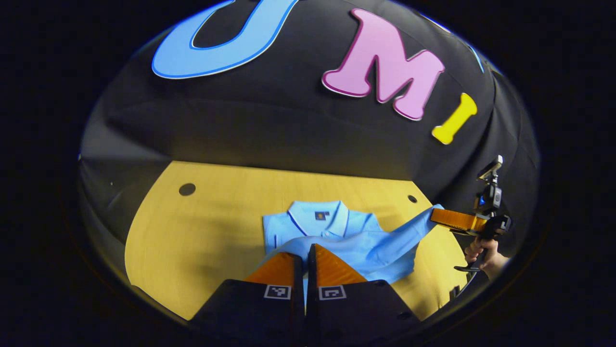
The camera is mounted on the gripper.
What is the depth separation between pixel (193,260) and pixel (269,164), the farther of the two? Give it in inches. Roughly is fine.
10

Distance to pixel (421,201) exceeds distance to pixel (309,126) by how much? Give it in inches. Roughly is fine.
8

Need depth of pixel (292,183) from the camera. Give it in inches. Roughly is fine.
19

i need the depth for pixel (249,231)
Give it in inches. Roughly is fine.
12

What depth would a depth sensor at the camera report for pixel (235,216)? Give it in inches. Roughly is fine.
13

